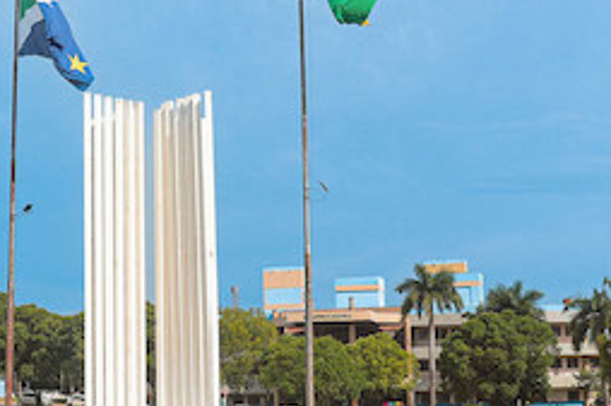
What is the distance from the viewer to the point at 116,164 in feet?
167

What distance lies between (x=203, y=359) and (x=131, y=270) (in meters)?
5.51

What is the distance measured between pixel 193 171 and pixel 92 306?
8.02 meters

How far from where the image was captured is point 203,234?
49.6 m

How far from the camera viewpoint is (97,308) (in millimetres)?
49755

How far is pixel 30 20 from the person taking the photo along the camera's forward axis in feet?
104

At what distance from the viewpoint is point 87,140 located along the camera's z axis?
50365mm

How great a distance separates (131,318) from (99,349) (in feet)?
6.91

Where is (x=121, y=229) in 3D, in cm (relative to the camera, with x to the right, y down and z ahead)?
(-886, 129, 5053)

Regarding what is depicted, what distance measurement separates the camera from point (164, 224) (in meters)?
50.9

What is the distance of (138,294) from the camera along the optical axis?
50260 millimetres

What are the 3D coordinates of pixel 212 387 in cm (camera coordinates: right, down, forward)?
(-434, 863, 4940)

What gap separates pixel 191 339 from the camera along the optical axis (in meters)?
49.8

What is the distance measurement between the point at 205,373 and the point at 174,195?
8.63 meters

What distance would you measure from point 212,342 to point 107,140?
10.9 meters

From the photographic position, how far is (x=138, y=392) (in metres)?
50.0

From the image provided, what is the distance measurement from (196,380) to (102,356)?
4.64 metres

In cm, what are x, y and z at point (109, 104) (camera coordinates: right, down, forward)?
(-955, -481, 5107)
